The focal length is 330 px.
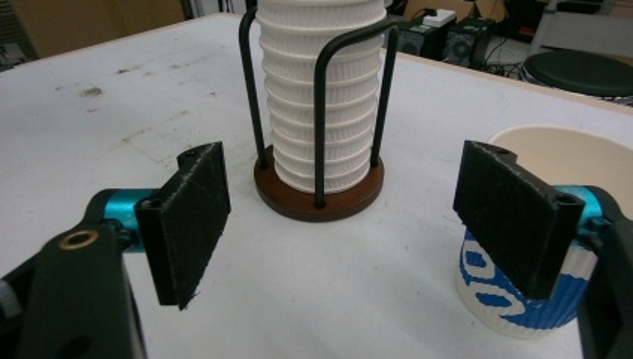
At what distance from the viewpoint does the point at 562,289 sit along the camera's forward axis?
13.0cm

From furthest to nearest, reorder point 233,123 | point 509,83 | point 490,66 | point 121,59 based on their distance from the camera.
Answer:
point 490,66 → point 121,59 → point 509,83 → point 233,123

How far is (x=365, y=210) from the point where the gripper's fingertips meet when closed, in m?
0.135

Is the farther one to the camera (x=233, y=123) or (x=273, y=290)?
(x=233, y=123)

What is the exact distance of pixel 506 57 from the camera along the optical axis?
6.912ft

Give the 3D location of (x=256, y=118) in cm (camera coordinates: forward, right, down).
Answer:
(23.7, -4.4, -4.5)

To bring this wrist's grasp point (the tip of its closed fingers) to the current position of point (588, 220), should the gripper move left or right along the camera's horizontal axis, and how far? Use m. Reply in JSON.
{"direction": "right", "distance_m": 0.056}

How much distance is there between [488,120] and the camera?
13.36 inches

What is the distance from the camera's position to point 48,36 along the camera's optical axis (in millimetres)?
1531

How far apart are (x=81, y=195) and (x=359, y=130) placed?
0.228m

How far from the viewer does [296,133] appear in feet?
0.695

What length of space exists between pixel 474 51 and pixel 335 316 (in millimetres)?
1720

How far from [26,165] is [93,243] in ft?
1.039

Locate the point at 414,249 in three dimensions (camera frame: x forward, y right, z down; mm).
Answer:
(216, 66, 46)

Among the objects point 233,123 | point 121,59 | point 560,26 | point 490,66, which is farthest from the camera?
point 490,66

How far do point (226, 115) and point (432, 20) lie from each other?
1.511 metres

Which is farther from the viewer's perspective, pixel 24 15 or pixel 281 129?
pixel 24 15

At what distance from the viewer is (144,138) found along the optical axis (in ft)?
1.061

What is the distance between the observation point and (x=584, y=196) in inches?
3.22

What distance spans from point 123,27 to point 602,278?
213.7 cm

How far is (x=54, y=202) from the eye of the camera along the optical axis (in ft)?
0.835

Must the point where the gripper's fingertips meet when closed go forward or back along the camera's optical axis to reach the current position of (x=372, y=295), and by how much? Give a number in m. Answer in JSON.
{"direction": "forward", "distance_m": 0.078}

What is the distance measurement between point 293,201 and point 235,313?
0.085m

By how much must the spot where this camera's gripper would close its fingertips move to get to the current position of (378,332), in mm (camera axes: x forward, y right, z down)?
(62, 25, 74)

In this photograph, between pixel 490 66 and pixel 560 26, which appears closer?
pixel 560 26

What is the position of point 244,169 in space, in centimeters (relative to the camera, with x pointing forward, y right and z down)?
(28.2, -6.2, -0.9)

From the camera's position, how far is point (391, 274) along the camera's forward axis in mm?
202
